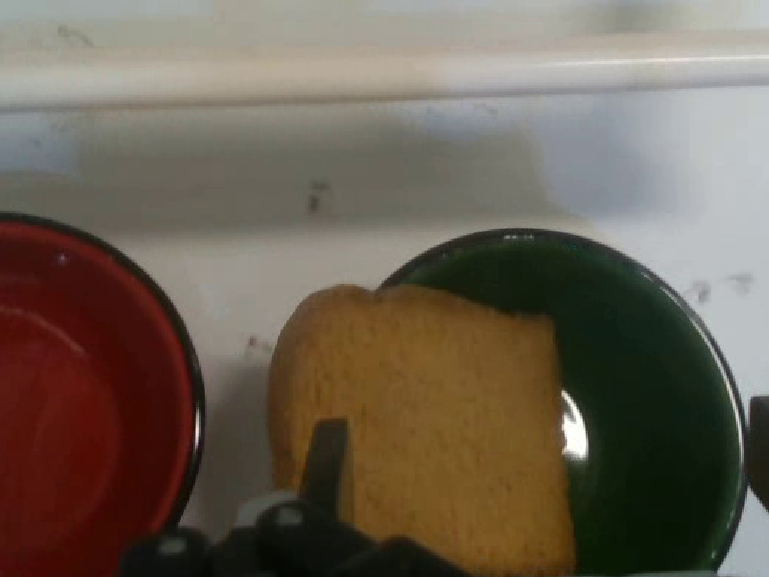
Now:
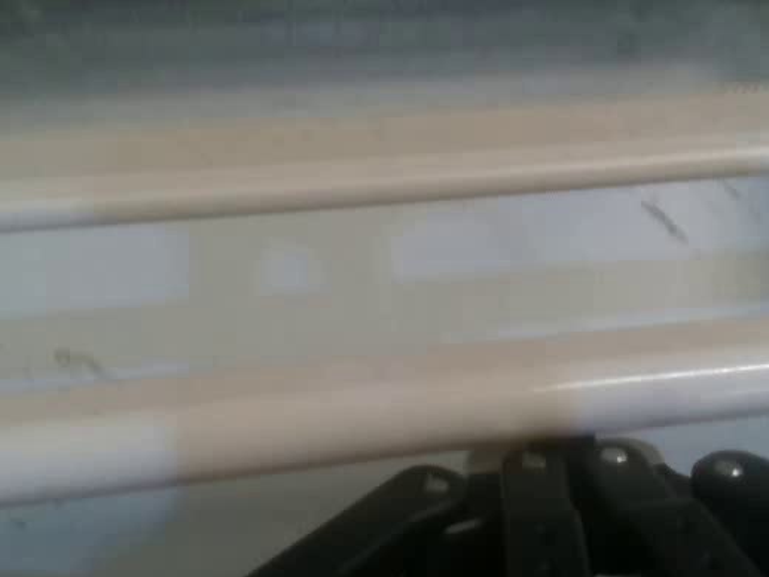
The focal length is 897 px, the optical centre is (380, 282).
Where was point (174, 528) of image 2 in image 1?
[143, 155]
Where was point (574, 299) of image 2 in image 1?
[450, 19]
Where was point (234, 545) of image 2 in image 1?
[184, 169]
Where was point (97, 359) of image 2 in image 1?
[88, 35]
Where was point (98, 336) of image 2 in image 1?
[88, 18]
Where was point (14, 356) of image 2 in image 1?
[27, 27]
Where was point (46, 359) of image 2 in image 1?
[51, 32]
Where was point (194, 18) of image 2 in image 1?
out of view
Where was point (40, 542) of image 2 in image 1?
[52, 155]
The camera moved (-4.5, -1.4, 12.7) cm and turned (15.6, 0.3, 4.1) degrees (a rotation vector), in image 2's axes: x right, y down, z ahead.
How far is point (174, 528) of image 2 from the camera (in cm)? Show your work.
Same point in image 1: (143, 155)
Lens distortion: small
Corrected for the turn = (143, 155) rotated by (-15.6, -0.3, -4.1) degrees = (138, 418)
Parallax in y = 418 − 528 = -110 px
Pixels from centre = 418 − 282 = 136 px
Depth = (focal length × move down − pixels from centre × move ahead) ÷ parallax = (897 × (-1.4) − 136 × 12.7) ÷ (-110) = (-1255.8 − 1727.2) ÷ (-110) = -2983 ÷ (-110) = 27.1 cm
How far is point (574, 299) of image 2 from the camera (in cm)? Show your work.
Same point in image 1: (450, 19)
Lens distortion: small
Corrected for the turn = (450, 19) rotated by (-15.6, -0.3, -4.1) degrees = (433, 266)
Parallax in x = 433 − 574 = -141 px
Pixels from centre = 433 − 380 = 53 px
Depth = (focal length × move right − pixels from centre × move ahead) ÷ parallax = (897 × (-4.5) − 53 × 12.7) ÷ (-141) = (-4036.5 − 673.1) ÷ (-141) = -4709.6 ÷ (-141) = 33.4 cm
